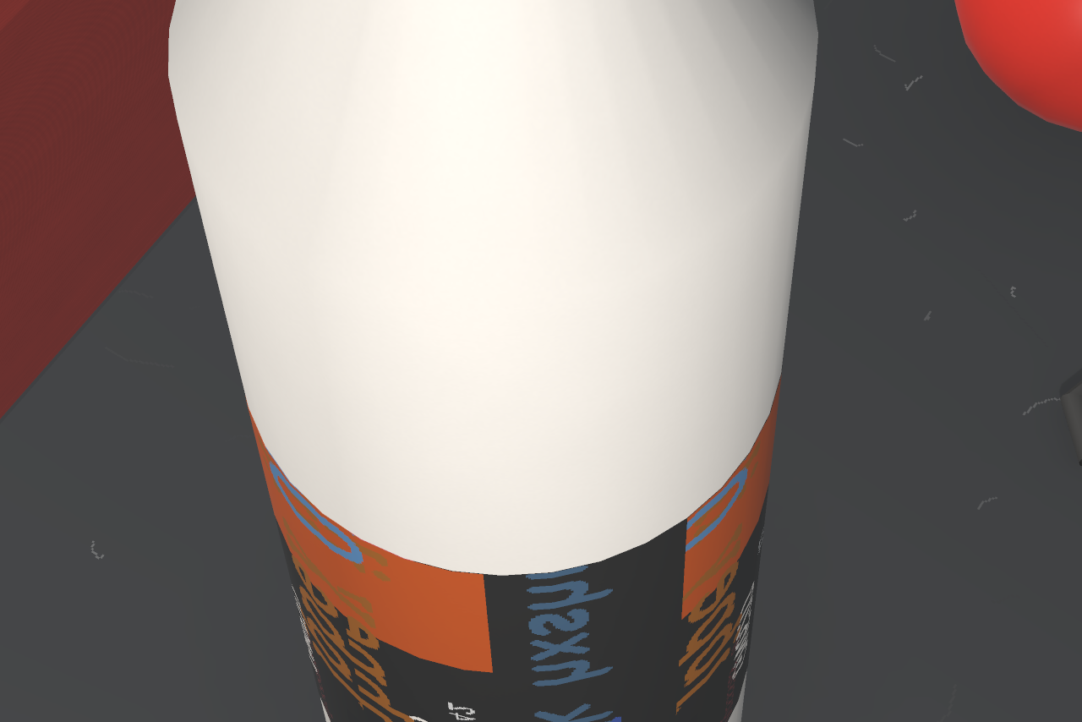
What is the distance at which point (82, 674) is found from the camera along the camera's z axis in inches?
21.71

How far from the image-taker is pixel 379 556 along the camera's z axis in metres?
0.395

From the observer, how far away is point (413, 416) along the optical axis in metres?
0.350

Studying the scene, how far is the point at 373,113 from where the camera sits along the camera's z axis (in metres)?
0.312

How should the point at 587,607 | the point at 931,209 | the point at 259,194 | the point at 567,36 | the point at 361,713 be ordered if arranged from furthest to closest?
the point at 931,209, the point at 361,713, the point at 587,607, the point at 259,194, the point at 567,36

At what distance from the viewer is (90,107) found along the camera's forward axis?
1.254m

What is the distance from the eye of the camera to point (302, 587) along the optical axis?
44.3 centimetres

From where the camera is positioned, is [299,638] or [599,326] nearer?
[599,326]

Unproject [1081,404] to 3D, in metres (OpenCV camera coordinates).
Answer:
(0.121, 0.010, 0.572)

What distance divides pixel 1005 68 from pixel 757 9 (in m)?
0.274

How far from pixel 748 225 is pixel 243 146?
0.219 feet

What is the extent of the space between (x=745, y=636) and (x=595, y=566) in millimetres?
93

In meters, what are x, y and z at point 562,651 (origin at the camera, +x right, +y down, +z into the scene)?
(0.004, 0.047, 0.415)

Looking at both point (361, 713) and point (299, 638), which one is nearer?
point (361, 713)

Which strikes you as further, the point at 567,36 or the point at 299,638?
the point at 299,638

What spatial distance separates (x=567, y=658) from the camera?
41.8 centimetres

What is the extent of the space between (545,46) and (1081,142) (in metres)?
0.338

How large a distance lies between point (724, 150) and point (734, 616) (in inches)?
5.83

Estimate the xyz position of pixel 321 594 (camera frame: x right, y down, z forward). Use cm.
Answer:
(-3.7, 3.9, 43.1)

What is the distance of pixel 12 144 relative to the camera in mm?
1207

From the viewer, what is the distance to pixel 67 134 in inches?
49.09

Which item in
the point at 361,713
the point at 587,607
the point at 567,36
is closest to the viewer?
the point at 567,36

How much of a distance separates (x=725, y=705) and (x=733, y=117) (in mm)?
190
